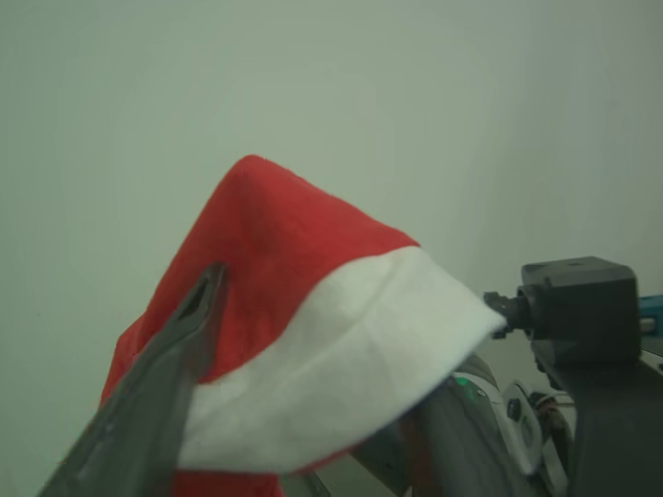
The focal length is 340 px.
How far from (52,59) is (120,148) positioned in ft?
0.43

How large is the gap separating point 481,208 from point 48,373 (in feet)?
3.18

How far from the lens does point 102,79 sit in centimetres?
41.8

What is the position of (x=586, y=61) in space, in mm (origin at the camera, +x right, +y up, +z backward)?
(660, 485, -934)

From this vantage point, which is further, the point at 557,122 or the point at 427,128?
the point at 557,122

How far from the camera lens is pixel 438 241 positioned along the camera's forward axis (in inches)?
33.97

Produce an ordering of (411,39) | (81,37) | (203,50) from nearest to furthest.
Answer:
(81,37) < (203,50) < (411,39)

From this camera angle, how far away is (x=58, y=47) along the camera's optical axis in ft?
1.25

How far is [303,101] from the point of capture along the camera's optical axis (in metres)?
0.59

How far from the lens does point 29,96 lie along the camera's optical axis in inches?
14.82

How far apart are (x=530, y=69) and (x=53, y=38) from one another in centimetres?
98.3

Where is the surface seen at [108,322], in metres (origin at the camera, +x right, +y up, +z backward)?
(-0.358, -0.119, -0.490)

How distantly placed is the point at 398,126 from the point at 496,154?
0.32 meters

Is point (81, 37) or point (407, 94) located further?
point (407, 94)

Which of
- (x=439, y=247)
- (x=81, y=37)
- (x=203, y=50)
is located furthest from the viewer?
(x=439, y=247)

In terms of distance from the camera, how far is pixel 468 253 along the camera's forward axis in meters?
0.93

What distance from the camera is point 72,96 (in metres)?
0.40

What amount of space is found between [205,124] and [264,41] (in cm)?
16.2

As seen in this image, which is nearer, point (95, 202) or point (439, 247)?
point (95, 202)

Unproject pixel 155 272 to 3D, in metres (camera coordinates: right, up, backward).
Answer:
(-0.288, -0.039, -0.516)

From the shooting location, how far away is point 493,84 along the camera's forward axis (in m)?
0.83

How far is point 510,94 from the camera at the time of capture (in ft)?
2.83

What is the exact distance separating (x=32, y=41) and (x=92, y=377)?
0.49 meters
